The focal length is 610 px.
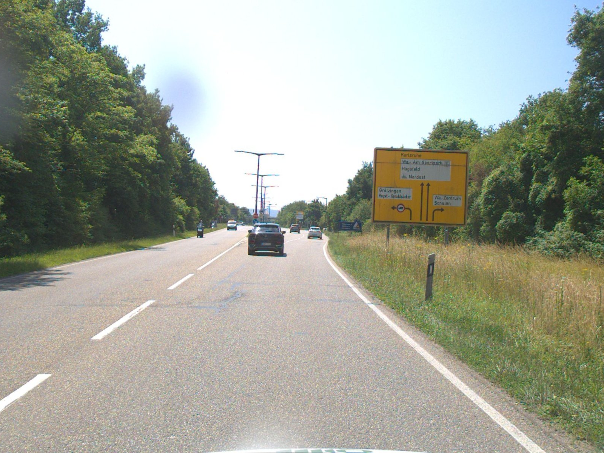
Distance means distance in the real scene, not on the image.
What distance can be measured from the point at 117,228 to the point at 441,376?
4119 cm

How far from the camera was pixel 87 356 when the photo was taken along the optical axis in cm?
684

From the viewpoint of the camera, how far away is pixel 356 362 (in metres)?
6.92

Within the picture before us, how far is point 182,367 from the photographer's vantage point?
255 inches

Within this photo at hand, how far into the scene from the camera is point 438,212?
1041 inches

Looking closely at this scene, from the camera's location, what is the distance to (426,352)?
7.54m

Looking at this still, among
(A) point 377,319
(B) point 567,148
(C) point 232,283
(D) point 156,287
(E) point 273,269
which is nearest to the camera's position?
(A) point 377,319

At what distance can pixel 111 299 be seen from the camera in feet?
38.7

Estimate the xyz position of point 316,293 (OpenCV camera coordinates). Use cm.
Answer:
(33, 145, 1392)

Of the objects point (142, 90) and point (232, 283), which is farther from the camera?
point (142, 90)

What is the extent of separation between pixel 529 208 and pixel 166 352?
1639 inches

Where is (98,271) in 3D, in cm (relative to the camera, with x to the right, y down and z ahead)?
(-627, 131, 1866)

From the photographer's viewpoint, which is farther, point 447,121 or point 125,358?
point 447,121

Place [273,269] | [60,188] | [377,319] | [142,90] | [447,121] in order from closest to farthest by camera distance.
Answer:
[377,319] < [273,269] < [60,188] < [142,90] < [447,121]

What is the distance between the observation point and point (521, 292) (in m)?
13.0

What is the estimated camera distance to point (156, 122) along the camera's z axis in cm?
6263

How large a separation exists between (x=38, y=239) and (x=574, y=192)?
29293mm

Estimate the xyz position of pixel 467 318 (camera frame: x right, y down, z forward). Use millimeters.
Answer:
(2528, 1334, 9373)

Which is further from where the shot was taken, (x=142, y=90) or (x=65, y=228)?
(x=142, y=90)

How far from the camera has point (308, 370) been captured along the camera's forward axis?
652 centimetres

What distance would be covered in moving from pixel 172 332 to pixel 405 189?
63.2 ft

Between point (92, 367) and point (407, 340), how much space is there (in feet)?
13.6

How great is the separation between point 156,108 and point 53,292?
50.7 m
